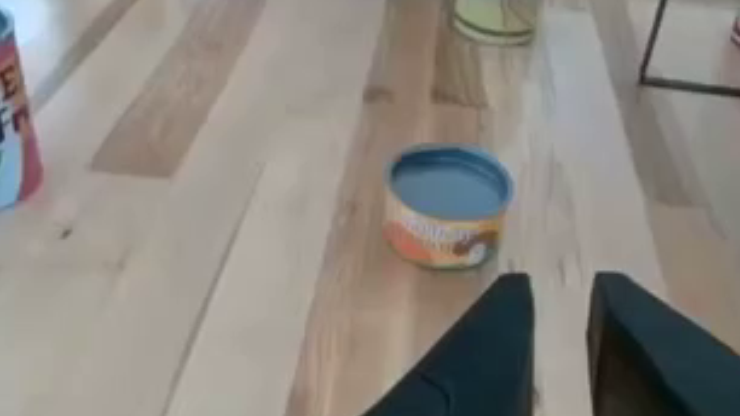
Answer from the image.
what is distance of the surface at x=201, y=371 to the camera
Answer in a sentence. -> The surface at x=201, y=371 appears at a camera distance of 33.6 cm.
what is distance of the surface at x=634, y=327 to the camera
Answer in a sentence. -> The surface at x=634, y=327 appears at a camera distance of 8.3 cm.
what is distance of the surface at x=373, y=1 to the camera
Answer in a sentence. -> The surface at x=373, y=1 appears at a camera distance of 63.4 cm.
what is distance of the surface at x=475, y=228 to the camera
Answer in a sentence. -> The surface at x=475, y=228 appears at a camera distance of 37.6 cm.
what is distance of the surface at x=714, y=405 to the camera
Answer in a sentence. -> The surface at x=714, y=405 appears at a camera distance of 6.4 cm.
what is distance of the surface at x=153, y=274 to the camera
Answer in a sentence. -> The surface at x=153, y=274 appears at a camera distance of 37.8 cm.
